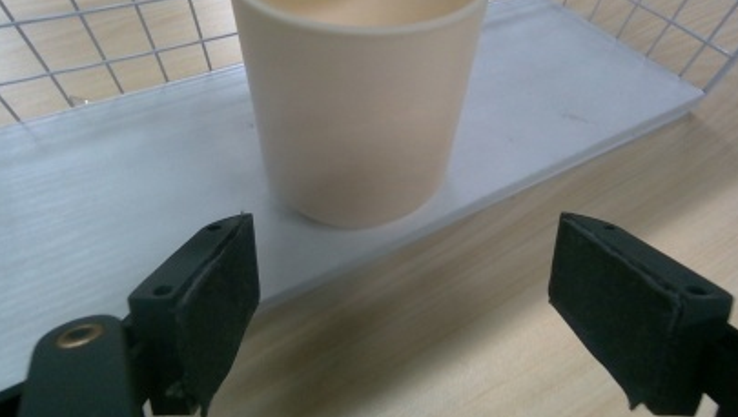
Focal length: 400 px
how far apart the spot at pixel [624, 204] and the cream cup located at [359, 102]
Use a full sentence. From the spot at pixel [624, 204] to the cream cup located at [359, 102] it is 169 mm.
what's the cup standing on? a flat grey board
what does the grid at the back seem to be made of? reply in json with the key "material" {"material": "metal wire"}
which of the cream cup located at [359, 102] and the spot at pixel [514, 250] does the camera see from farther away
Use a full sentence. Comparing the cream cup located at [359, 102] with the spot at pixel [514, 250], the object at greater depth is the spot at pixel [514, 250].
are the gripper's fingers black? yes, they're black
